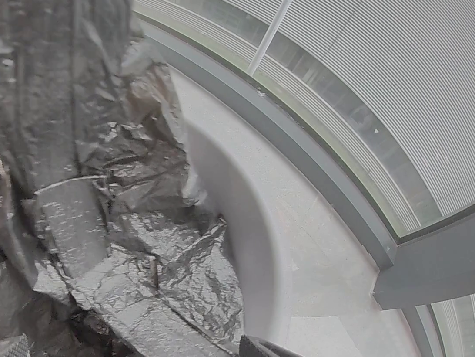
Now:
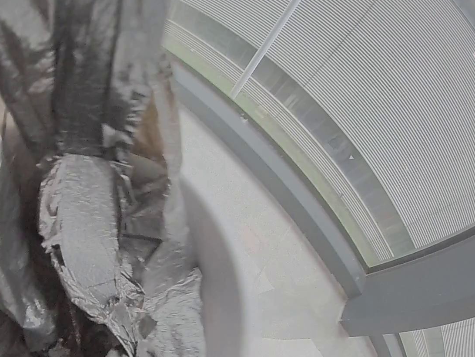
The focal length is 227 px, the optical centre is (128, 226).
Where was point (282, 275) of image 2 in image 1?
[312, 247]
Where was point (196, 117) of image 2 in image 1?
[214, 96]
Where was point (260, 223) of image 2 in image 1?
[286, 196]
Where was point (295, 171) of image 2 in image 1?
[318, 144]
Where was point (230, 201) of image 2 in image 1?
[255, 175]
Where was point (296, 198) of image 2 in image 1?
[321, 170]
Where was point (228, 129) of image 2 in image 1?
[247, 105]
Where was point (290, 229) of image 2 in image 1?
[317, 202]
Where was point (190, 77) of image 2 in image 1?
[205, 57]
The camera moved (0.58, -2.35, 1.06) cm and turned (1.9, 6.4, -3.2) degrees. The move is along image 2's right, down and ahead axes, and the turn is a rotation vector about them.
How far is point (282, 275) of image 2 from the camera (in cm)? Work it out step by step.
Same point in image 1: (312, 247)
Lens distortion: too large to triangulate
Estimated depth ≈ 40.4 cm
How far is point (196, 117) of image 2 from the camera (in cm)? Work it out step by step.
Same point in image 1: (214, 96)
Lens distortion: too large to triangulate
Estimated depth ≈ 51.3 cm
